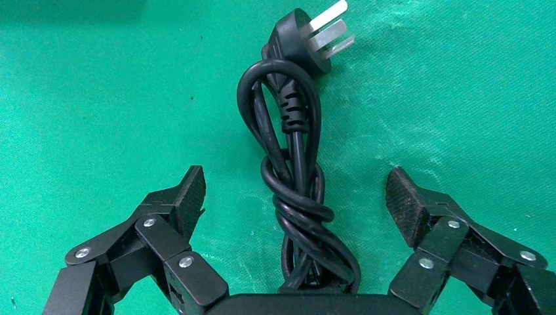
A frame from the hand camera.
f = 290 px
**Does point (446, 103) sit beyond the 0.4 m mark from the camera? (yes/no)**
no

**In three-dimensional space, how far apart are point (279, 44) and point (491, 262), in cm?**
The distance separating point (279, 44) and point (491, 262) is roughly 12.2 cm.

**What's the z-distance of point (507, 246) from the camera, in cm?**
The range from the camera to point (507, 246) is 9.5 cm.

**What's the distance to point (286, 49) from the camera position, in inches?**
Relative to the camera, point (286, 49) sits at a depth of 5.3 in.

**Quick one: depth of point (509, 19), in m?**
The camera is separated from point (509, 19) by 0.148 m.

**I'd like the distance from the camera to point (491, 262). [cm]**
The camera sees point (491, 262) at a depth of 9.4 cm.

